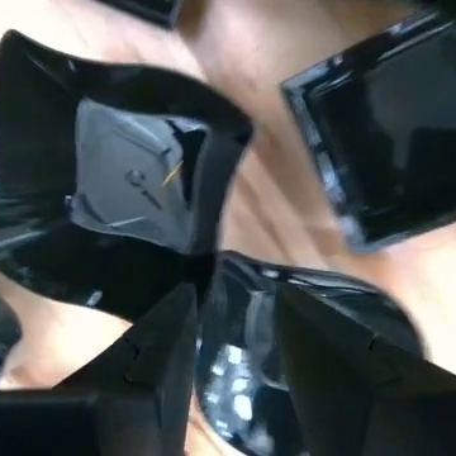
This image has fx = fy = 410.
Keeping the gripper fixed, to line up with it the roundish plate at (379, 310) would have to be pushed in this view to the left.
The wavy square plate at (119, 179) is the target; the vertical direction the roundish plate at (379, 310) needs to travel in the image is up.
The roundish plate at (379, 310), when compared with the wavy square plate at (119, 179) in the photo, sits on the right.
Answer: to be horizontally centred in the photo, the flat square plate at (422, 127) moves left.
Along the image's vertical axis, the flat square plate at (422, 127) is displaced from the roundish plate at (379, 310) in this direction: up.
